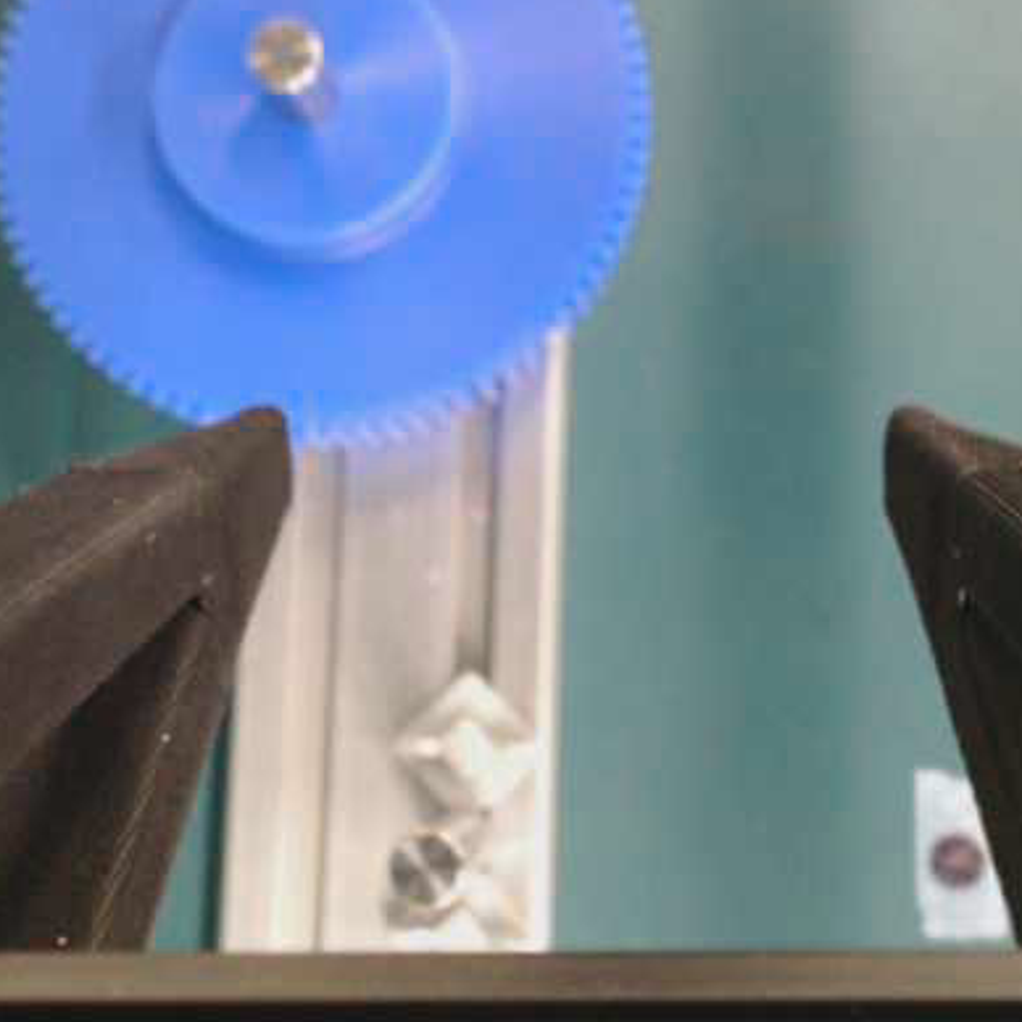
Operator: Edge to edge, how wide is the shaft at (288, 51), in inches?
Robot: 0.5
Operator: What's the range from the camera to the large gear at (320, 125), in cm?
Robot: 29.6
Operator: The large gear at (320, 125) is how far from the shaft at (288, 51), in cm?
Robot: 1.9
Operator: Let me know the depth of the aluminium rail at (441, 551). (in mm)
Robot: 329
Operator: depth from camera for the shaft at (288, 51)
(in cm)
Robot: 28.1
